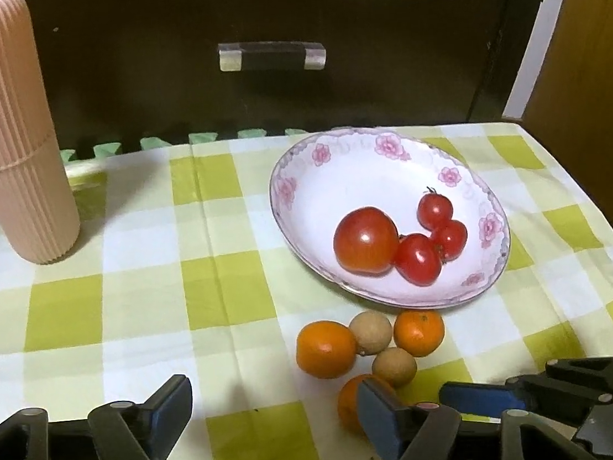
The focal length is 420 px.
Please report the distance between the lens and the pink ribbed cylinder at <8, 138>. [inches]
about 6.9 in
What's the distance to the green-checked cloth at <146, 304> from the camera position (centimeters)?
about 25.1 cm
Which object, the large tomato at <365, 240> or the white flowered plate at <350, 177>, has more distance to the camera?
the white flowered plate
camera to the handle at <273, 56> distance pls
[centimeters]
about 29.5 cm
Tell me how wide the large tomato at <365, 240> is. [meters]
about 0.039 m
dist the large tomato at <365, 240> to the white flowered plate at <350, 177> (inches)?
about 4.0 in
